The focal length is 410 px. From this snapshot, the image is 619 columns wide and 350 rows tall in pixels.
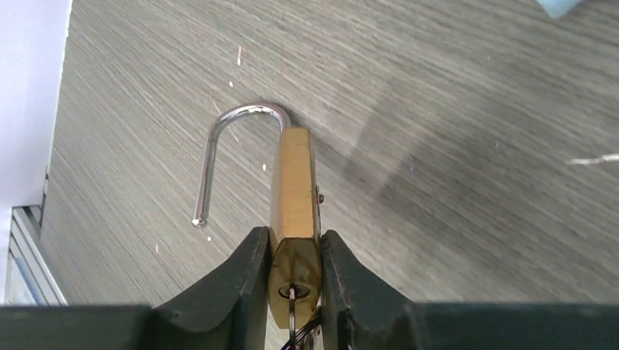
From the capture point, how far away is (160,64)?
291 mm

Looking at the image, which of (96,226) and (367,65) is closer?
(367,65)

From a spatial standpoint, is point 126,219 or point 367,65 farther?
point 126,219

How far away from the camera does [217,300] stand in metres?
0.079

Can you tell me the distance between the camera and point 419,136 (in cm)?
17.3

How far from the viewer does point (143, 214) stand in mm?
322

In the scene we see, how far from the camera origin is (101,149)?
0.362 m

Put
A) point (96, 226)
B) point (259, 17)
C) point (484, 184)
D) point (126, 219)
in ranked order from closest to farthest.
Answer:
point (484, 184) → point (259, 17) → point (126, 219) → point (96, 226)

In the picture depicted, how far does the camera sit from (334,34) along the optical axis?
19.6cm

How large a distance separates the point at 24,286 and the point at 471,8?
60.5 centimetres

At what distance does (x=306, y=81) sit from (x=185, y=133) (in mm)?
110

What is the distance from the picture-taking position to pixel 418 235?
0.176 m

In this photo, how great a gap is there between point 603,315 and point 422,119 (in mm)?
144

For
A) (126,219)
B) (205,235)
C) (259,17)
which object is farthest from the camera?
(126,219)

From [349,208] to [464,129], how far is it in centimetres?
6.4

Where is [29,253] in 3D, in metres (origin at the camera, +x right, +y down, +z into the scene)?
(-0.360, 0.101, 0.514)

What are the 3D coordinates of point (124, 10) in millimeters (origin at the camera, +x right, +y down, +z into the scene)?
(-144, -128, 318)

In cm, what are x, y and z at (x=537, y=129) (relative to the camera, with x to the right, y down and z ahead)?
(8.0, -1.6, 14.5)

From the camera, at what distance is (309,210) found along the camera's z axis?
0.380 ft

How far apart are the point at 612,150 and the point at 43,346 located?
15.6 cm

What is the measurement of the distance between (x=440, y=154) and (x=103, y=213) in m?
0.317

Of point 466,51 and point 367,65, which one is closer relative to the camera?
point 466,51

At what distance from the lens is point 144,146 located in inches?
12.36
